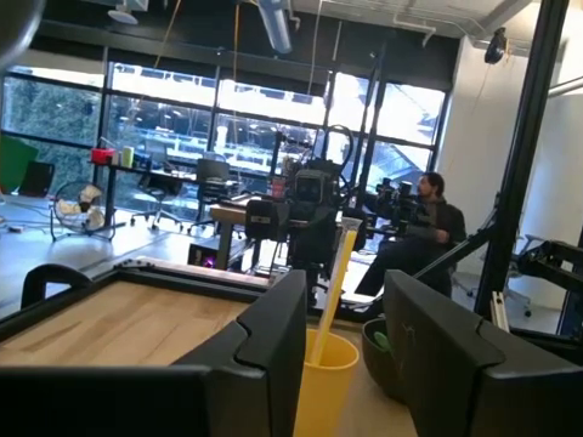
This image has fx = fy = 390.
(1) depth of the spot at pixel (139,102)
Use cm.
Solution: Its depth is about 482.1 cm.
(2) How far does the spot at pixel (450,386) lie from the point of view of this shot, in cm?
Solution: Around 6.6 cm.
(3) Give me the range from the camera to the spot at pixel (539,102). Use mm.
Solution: It's 700 mm away.
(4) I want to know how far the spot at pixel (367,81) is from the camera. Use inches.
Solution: Roughly 178.9 in.
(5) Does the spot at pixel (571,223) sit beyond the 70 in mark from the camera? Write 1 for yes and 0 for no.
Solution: 1
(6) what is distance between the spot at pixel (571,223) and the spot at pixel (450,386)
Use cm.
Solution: Looks like 416.1 cm.
